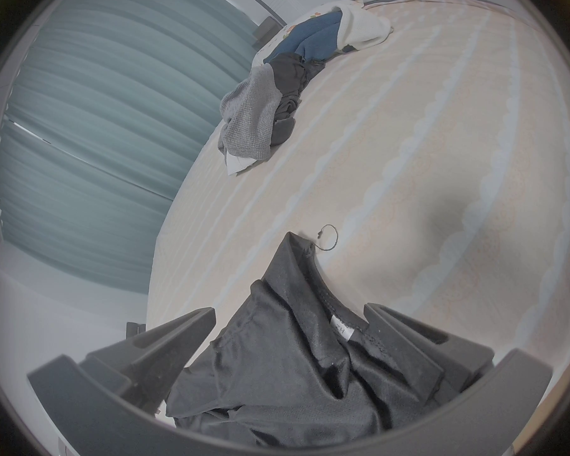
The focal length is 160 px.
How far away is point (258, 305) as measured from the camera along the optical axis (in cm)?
15.7

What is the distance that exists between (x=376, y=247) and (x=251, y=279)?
5.92 inches

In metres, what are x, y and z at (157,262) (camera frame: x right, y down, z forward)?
(-0.755, 0.207, 0.804)

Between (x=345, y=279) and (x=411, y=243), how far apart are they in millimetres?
58

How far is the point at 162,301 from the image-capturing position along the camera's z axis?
50.2 cm

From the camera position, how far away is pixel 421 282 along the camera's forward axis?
0.284ft

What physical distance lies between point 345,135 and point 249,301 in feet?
0.734

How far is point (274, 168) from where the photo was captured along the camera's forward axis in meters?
0.247

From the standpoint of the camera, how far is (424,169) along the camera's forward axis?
0.104 meters

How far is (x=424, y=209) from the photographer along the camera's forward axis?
0.323 ft

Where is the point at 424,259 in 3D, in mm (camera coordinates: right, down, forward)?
(96, 22, 90)

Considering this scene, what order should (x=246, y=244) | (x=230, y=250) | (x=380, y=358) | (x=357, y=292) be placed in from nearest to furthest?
(x=380, y=358), (x=357, y=292), (x=246, y=244), (x=230, y=250)

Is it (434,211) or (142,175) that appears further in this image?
(142,175)

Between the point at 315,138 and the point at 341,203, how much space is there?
0.114 metres

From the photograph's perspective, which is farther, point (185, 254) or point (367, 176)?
point (185, 254)

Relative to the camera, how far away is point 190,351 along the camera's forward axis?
0.061 m

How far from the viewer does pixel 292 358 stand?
11.0cm

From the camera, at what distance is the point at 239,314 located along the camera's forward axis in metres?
0.178

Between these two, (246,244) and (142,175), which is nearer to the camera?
(246,244)

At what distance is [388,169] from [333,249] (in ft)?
0.289

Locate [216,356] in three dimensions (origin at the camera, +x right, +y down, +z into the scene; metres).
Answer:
(-0.091, 0.171, 0.172)

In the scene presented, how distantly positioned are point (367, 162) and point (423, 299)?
12.8 centimetres

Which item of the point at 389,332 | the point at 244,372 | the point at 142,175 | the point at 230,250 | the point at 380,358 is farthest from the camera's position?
the point at 142,175
